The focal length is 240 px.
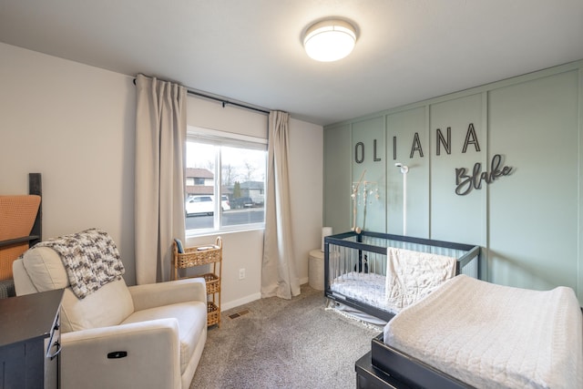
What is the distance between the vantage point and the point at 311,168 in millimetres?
3598

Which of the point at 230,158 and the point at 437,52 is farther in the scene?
the point at 230,158

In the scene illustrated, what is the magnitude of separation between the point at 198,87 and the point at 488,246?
3.20m

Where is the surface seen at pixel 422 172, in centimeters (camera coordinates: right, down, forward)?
(147, -25, 273)

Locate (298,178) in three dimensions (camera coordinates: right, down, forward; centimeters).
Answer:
(10, -23, 344)

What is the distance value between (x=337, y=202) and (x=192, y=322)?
2.46m

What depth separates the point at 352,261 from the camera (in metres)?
2.63

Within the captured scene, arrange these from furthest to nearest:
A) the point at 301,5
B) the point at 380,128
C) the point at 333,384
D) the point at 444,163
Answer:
the point at 380,128
the point at 444,163
the point at 333,384
the point at 301,5

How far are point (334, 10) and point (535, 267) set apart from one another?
2.57m

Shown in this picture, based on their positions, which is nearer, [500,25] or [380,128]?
[500,25]

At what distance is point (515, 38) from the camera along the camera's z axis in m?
1.61

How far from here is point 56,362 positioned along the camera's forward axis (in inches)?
38.8

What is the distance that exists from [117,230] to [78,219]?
0.28 m

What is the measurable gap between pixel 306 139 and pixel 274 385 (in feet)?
9.29

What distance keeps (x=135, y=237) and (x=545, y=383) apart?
2506 mm

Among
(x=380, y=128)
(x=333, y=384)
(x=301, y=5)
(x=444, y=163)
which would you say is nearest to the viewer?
(x=301, y=5)

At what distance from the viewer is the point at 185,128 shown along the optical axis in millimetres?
2346

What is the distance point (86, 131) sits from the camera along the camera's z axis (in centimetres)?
196

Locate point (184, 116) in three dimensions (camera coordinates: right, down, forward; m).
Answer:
(-1.03, -0.76, 2.35)

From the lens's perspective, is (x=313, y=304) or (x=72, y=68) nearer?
(x=72, y=68)

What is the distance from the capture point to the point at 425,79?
7.23ft

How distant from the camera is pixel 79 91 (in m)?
1.93

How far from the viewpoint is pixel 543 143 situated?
2.04m
